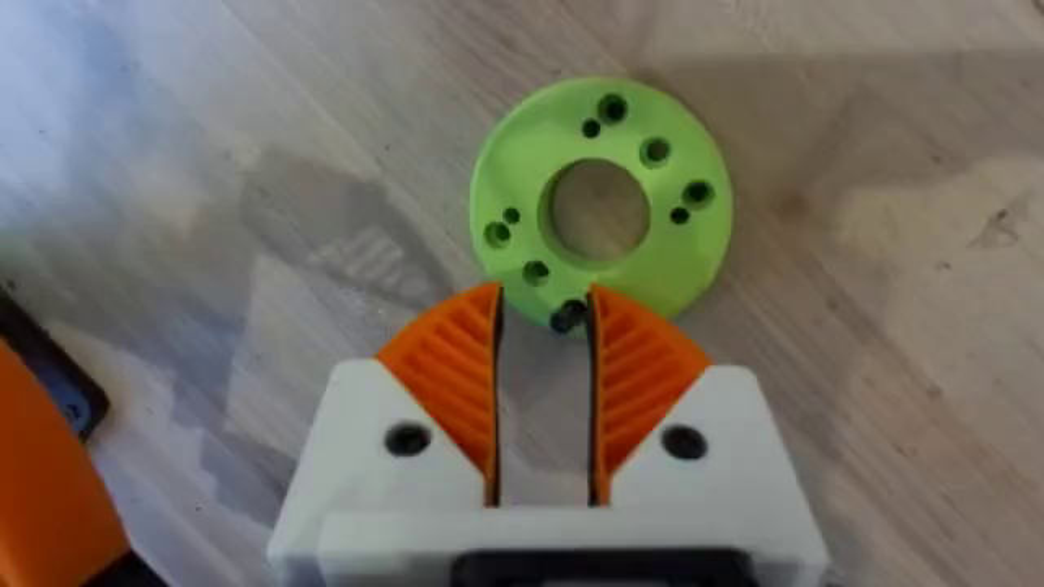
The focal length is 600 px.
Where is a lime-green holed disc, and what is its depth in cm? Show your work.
Position in the image: (607, 119)
Opposite edges: (470, 210), (730, 189)
Size in the image = √((730 − 470)² + (210 − 189)²) = 261 px
Physical size ≈ 8.8 cm
Distance from the camera = focal length × physical size / size in the image = 600 × 8.8 / 261 = 20.2 cm
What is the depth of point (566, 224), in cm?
22.2
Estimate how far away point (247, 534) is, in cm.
29.3
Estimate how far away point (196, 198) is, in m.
0.260
